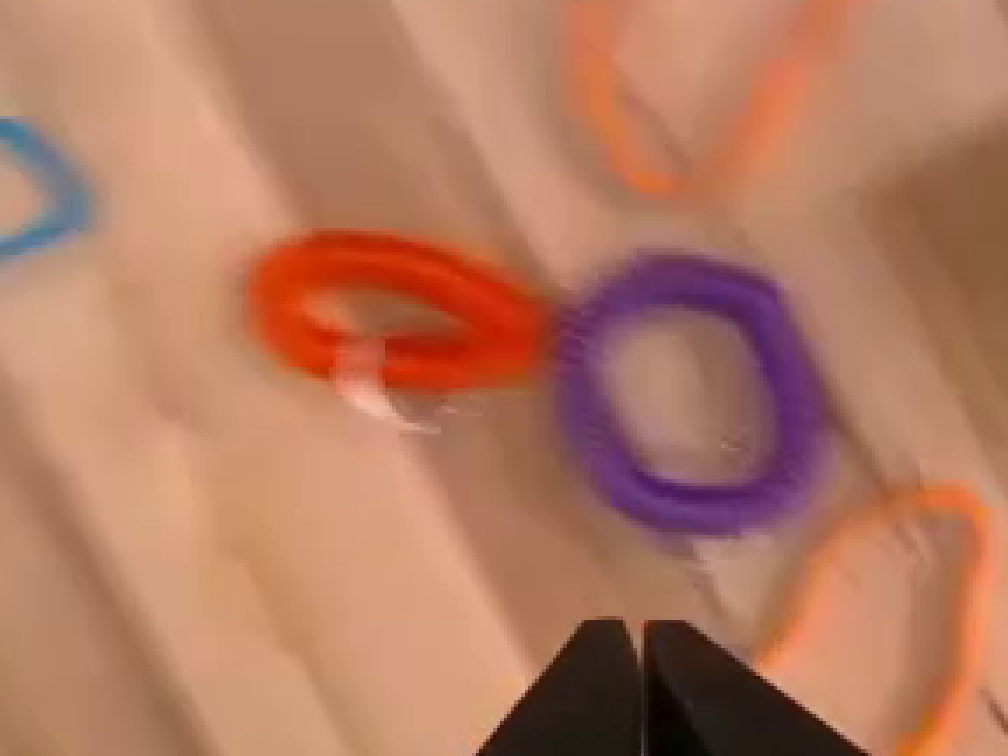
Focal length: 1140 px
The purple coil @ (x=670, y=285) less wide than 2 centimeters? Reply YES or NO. NO
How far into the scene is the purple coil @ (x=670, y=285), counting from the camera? about 20.0 centimeters
